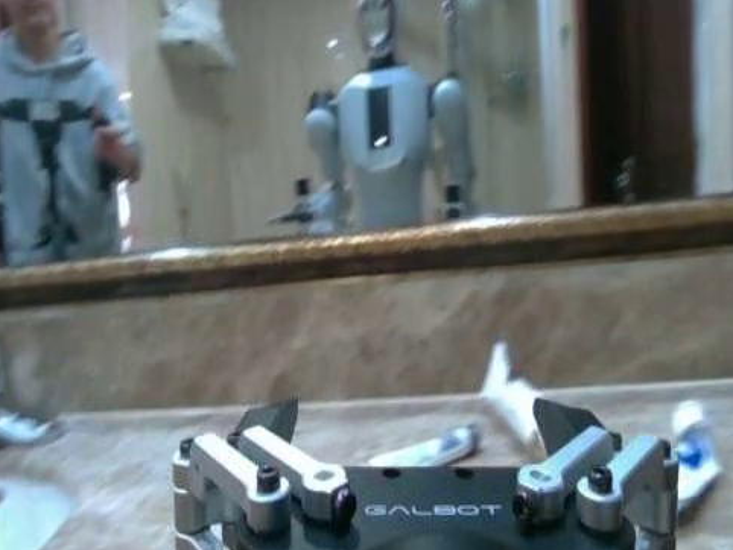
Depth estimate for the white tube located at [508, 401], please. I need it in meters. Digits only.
0.55

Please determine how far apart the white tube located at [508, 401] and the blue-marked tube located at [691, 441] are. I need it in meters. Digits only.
0.18

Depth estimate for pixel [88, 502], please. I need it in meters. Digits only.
0.54

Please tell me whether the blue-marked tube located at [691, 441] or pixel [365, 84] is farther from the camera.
pixel [365, 84]

